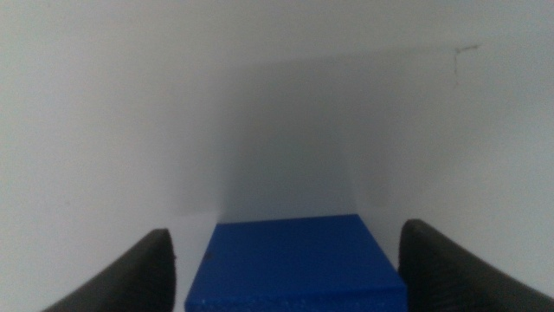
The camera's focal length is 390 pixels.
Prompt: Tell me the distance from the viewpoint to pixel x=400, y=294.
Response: 0.112 m

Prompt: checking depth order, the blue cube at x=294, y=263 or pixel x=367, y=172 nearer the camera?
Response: the blue cube at x=294, y=263

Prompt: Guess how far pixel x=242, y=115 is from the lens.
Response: 0.143 m

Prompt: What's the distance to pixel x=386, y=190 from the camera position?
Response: 0.148 m

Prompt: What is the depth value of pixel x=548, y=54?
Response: 0.140 m

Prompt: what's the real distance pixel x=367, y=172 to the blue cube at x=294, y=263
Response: 0.046 m

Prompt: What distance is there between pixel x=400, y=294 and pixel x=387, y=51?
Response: 0.082 m

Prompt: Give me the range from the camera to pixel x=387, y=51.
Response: 0.141 m

